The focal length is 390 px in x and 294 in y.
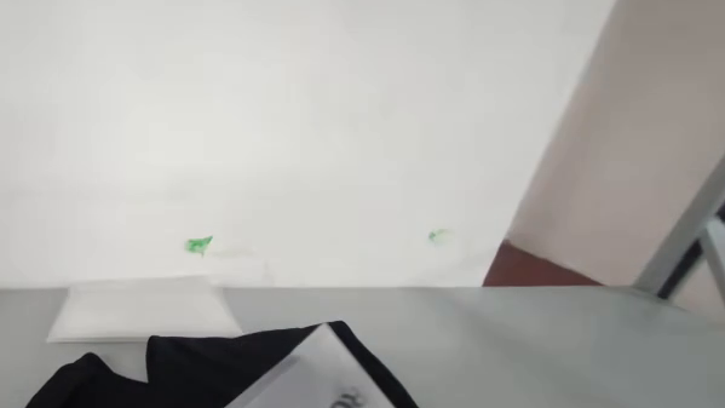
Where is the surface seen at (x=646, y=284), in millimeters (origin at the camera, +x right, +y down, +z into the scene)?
(402, 170, 868)

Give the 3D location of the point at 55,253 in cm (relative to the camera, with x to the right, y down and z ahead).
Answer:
(-39.4, 9.0, 41.3)

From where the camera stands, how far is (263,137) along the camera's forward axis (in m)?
0.486

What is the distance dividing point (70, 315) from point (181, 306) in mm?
138

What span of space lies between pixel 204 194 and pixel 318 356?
0.313m

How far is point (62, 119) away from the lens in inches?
14.25

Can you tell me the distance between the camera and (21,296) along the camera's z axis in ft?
1.310

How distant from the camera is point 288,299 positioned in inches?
22.29

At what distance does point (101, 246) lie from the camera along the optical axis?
44.5 centimetres

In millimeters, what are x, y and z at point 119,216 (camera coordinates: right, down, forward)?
(-305, 21, 443)

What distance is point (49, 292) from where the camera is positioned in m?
0.416

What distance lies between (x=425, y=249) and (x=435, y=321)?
5.22 inches

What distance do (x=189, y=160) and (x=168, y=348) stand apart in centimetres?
29.4

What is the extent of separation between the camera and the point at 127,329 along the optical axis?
1.207 ft

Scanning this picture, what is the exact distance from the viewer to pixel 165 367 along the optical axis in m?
0.331

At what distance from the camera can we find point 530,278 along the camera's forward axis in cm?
256.2
